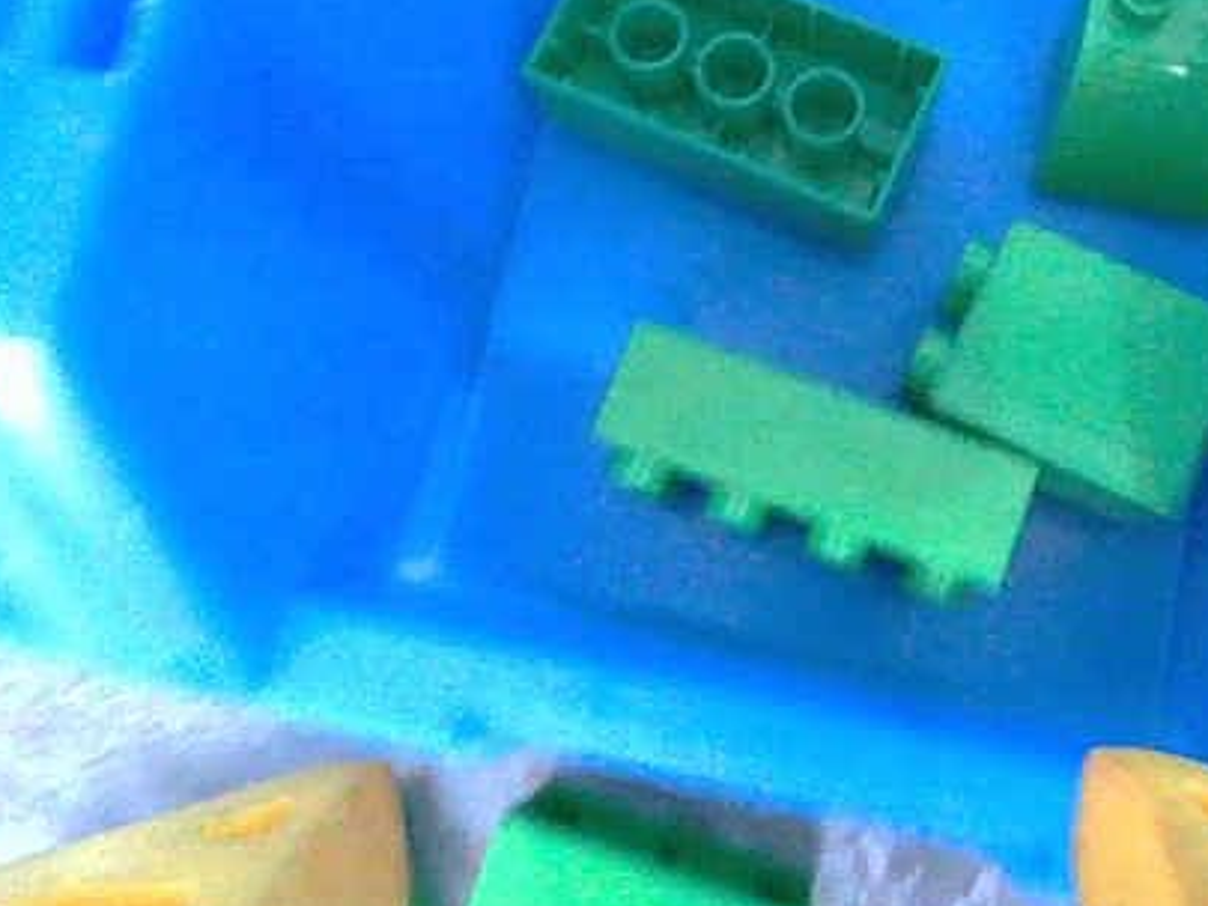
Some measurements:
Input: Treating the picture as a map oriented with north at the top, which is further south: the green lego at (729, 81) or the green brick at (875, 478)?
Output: the green brick
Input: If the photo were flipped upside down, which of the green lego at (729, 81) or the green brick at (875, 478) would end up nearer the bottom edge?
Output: the green lego
